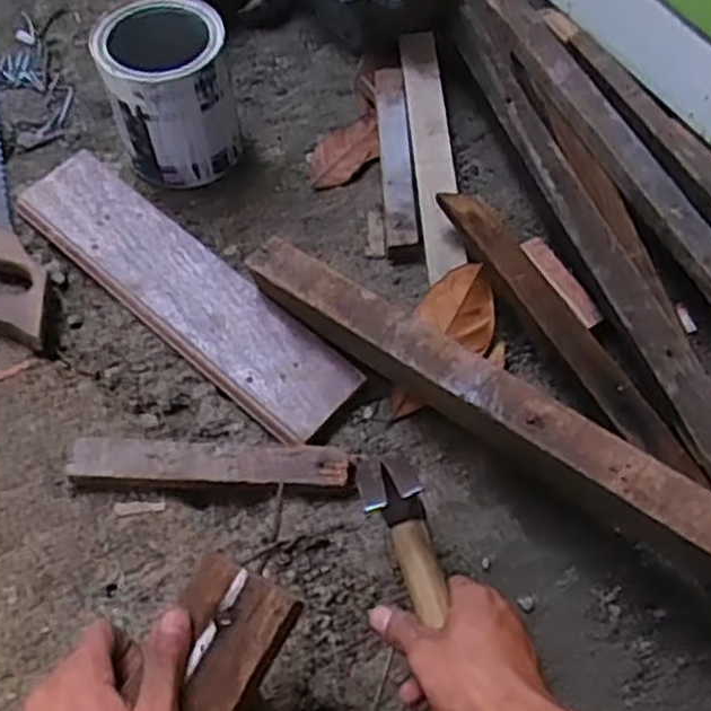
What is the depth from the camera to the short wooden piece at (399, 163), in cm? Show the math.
Edge pixels: (385, 67), (404, 259)
Real size across the view ~ 18.3 cm
Size in the image = sqrt((404 - 385)**2 + (259 - 67)**2) = 193 px
Focal length ~ 810 px
Distance = focal length * real size / size in the image = 810 * 18.3 / 193 = 76.8 cm
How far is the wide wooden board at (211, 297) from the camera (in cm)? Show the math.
Edge pixels: (45, 175), (330, 416)
Real size across the view ~ 32.1 cm
Size in the image = sqrt((330 - 45)**2 + (416 - 175)**2) = 373 px
Distance = focal length * real size / size in the image = 810 * 32.1 / 373 = 69.7 cm
